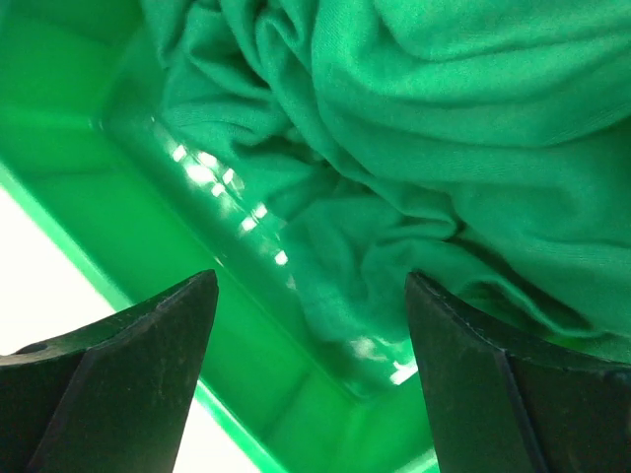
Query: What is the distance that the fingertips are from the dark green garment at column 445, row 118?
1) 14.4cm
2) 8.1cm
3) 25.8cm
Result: 2) 8.1cm
